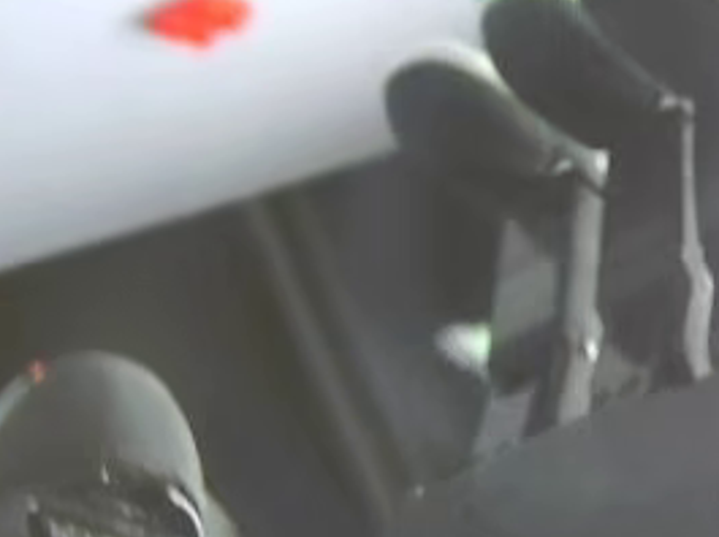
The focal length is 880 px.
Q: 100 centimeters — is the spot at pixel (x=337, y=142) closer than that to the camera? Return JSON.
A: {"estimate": true}
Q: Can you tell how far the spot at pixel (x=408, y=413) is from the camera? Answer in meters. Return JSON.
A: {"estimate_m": 0.930}
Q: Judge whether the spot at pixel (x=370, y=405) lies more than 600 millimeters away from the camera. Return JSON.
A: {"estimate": true}
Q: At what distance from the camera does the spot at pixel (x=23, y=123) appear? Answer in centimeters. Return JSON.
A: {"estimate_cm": 46.1}
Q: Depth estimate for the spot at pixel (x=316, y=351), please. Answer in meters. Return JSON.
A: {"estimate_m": 0.895}
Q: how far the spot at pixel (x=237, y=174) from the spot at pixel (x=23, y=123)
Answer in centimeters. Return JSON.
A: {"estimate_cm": 29.4}
